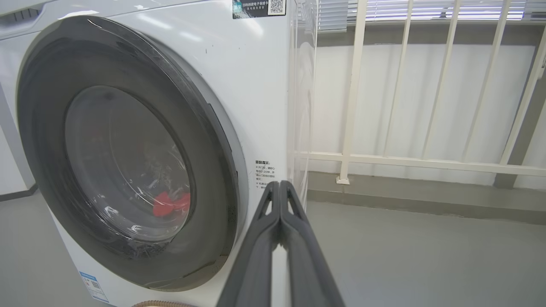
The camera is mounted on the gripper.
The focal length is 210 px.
**Question:** Checking: how far is the spot at pixel (88, 76) from my camera right now? Roughly is fine.
**Answer:** 31 cm

**Question:** Of the spot at pixel (50, 151) and the spot at pixel (82, 296), which is a longer way from the camera?
**Answer:** the spot at pixel (82, 296)

**Question:** Let me know the depth of the spot at pixel (248, 104). Roughly is fine.
**Answer:** 28 cm

**Question:** How much distance lies between the spot at pixel (463, 41) and the spot at pixel (440, 204), point to point? Roughly is fine.
**Answer:** 78 cm

**Question:** How much distance separates the camera from the spot at pixel (440, 204)? Roughly is fine.
**Answer:** 103 cm

**Question:** Quick one: the spot at pixel (463, 41) nearer the lens than the spot at pixel (127, 230)? Reply YES or NO.
**Answer:** NO

**Question:** I'm wondering how far the spot at pixel (50, 151) is from the spot at pixel (127, 230). Roughly is fine.
**Answer:** 22 cm

